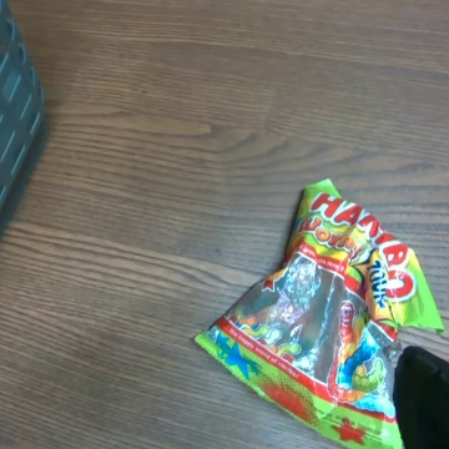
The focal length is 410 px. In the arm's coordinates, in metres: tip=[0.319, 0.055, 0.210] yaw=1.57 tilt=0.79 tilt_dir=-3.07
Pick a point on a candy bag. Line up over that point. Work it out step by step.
Candy bag: pixel (303, 338)
Where the gripper would land: (197, 368)
Offset right in the image ≈ 0.071 m
Offset up in the image ≈ 0.019 m
Image right, in the arm's axes = (cos(yaw), sin(yaw)) = (cos(1.57), sin(1.57)) = (0.001, 1.000)
Image up, in the arm's axes = (-sin(yaw), cos(yaw)) = (-1.000, 0.001)
Move = offset right × image right + offset up × image up = 0.071 × (0.001, 1.000) + 0.019 × (-1.000, 0.001) = (-0.019, 0.071) m
Goal = tip + move = (0.319, 0.055) + (-0.019, 0.071) = (0.300, 0.126) m
Length of the move = √((-0.019)² + 0.071²) = 0.073 m
Lined up to begin with (within 0.02 m)? 0.073 ≥ 0.02, so no
